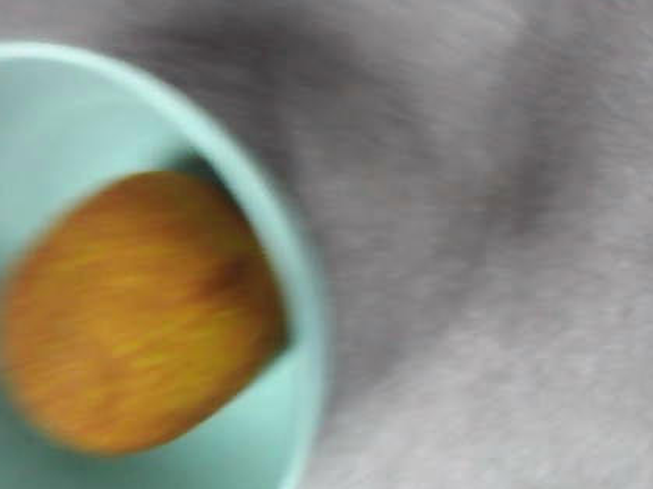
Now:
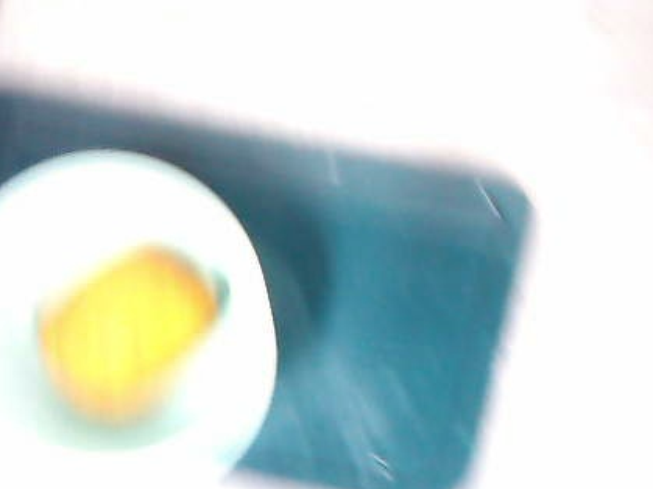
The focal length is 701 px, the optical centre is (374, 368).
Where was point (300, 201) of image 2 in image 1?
out of view
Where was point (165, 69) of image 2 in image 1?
out of view
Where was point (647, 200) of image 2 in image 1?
out of view
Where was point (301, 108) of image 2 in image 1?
out of view
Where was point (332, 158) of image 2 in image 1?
out of view
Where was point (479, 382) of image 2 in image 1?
out of view
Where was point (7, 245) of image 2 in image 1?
out of view
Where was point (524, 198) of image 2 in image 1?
out of view
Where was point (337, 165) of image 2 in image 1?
out of view
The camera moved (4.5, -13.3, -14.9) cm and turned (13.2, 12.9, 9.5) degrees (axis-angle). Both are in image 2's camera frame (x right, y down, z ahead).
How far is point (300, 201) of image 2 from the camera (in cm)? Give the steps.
Same point in image 1: out of view, so can't triangulate
Depth: about 31.1 cm
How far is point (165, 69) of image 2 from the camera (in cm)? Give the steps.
Same point in image 1: out of view, so can't triangulate
Depth: about 31.2 cm
